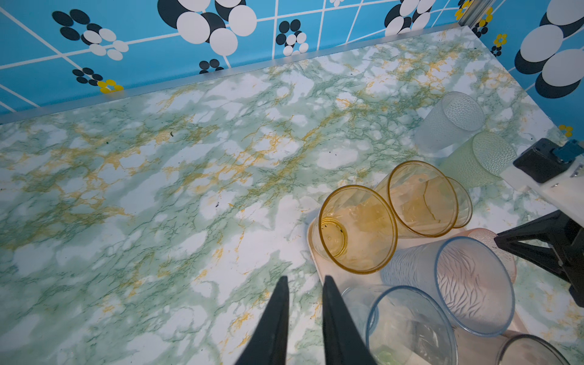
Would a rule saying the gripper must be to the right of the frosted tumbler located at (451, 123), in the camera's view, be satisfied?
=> no
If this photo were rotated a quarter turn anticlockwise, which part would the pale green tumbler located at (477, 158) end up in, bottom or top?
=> top
